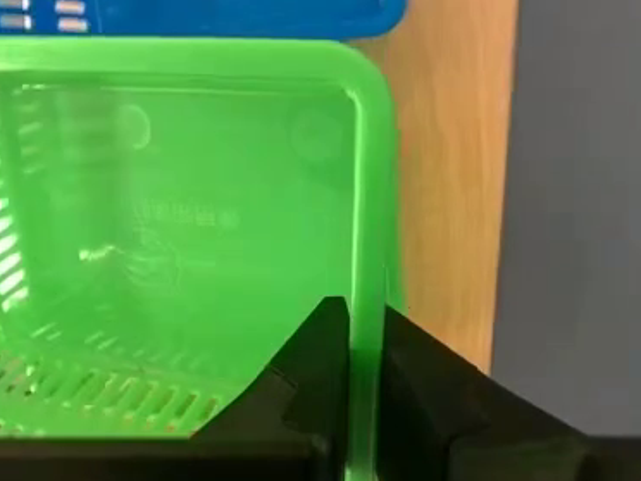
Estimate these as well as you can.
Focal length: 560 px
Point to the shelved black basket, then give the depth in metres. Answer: I'd need a view that shows the shelved black basket, and this one doesn't.
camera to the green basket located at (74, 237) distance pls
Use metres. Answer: 0.200 metres.
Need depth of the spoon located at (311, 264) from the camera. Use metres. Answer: This photo doesn't show any spoon.
